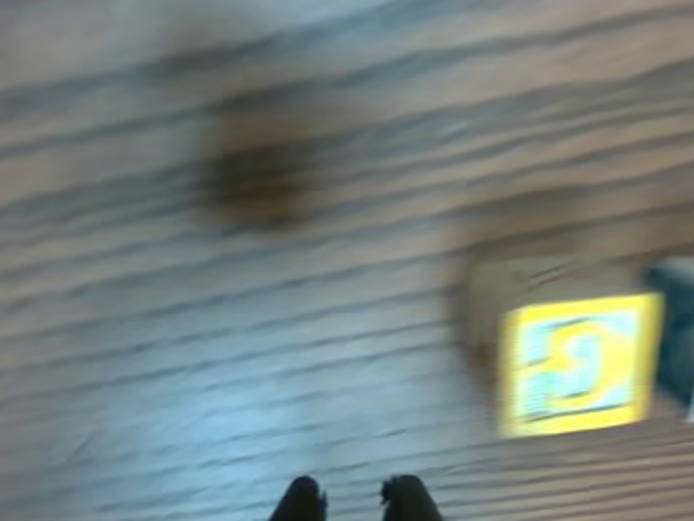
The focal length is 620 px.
Q: Estimate the real-world distance between the point at (494,155) and the point at (387,142).
A: Straight line: 2.5 cm.
Q: Give me the range from the camera to the point at (220,453).
A: That's 15.3 cm.
Q: Has the point at (2,205) got more than 30 cm of space between it and the camera? (Y/N)
A: N
